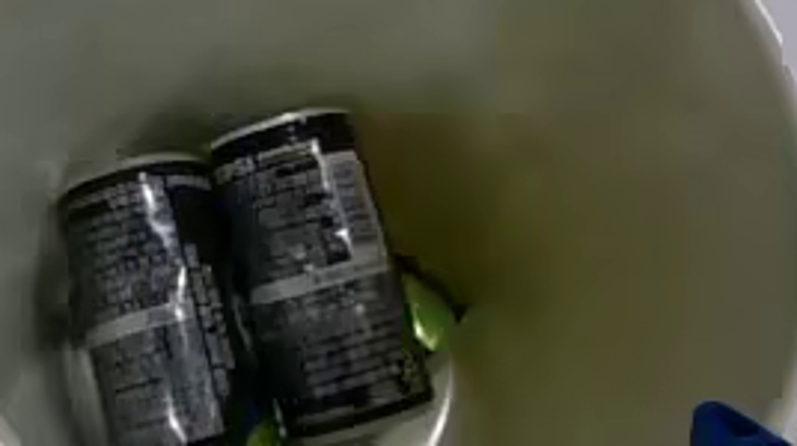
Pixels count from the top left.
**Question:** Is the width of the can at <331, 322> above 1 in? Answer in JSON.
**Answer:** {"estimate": true}

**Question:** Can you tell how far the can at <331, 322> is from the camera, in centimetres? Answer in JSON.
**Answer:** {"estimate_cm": 33.8}

